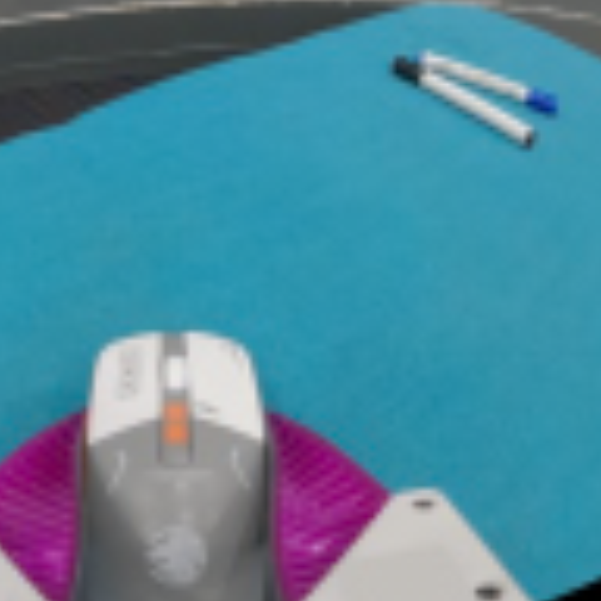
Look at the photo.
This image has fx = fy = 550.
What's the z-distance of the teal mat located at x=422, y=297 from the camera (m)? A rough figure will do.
0.28 m.
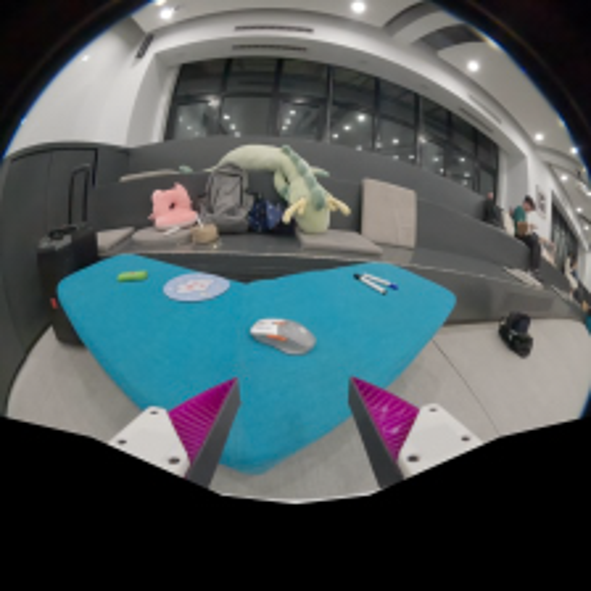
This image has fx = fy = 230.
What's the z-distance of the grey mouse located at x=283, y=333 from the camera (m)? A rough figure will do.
0.42 m.
